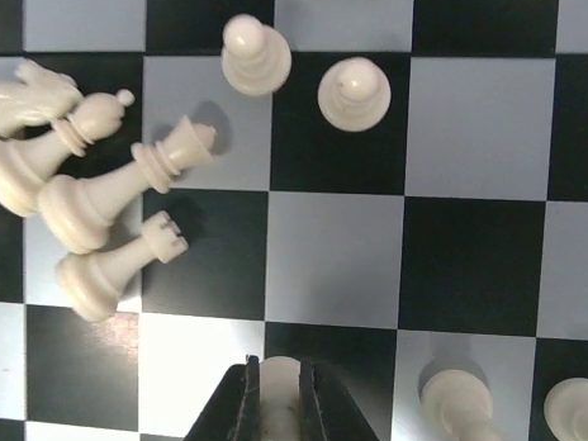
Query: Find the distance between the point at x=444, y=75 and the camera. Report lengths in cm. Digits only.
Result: 11.4
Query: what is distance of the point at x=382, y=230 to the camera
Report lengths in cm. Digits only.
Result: 11.7
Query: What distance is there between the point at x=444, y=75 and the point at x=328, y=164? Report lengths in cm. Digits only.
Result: 3.3
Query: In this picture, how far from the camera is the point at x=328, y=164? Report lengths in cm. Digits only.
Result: 11.7
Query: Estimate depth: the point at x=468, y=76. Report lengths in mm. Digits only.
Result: 114
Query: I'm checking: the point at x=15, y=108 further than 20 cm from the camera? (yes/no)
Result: no
